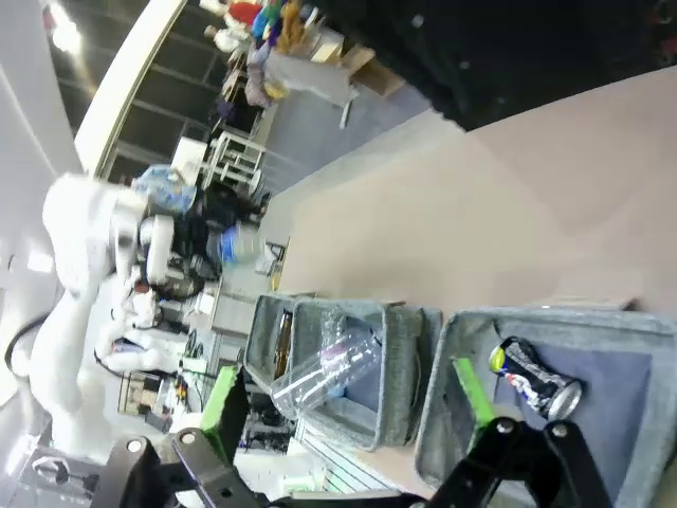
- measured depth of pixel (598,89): 0.395 meters.
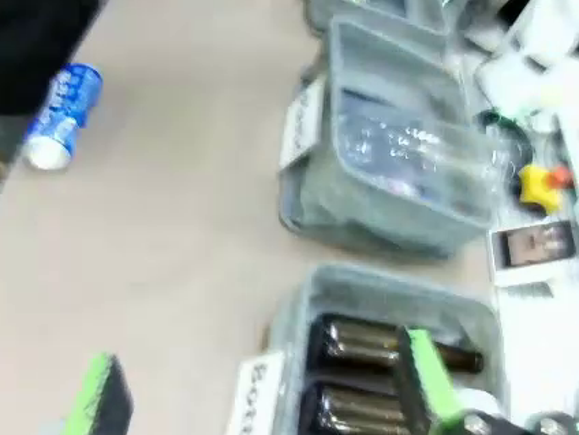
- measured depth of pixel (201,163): 0.566 meters.
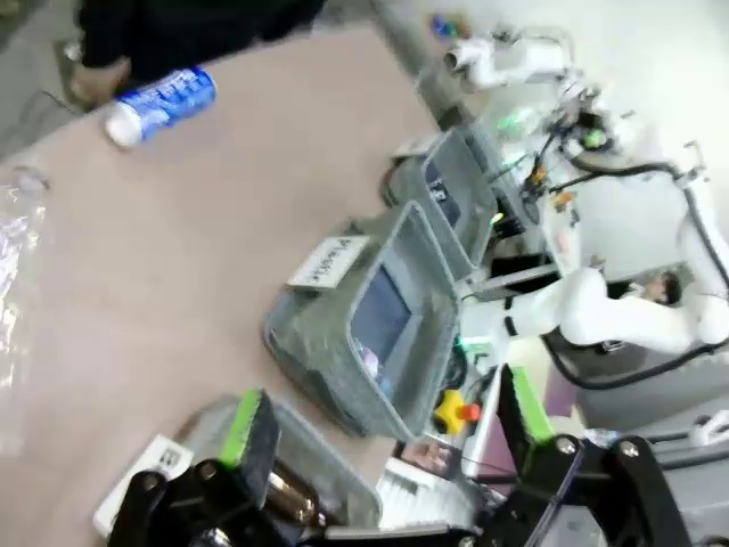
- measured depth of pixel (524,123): 2.349 meters.
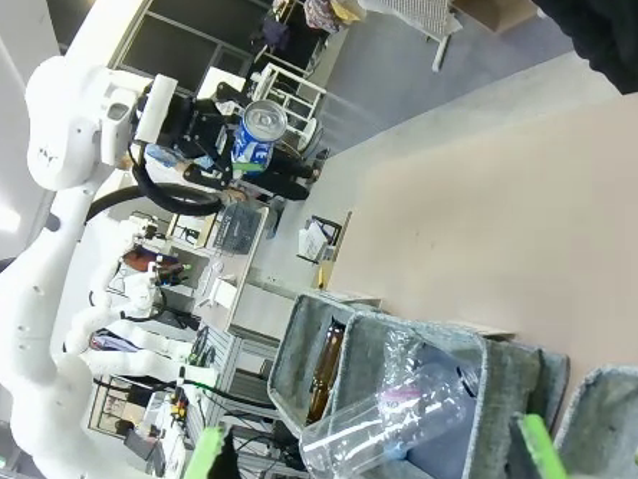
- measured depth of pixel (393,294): 0.854 meters.
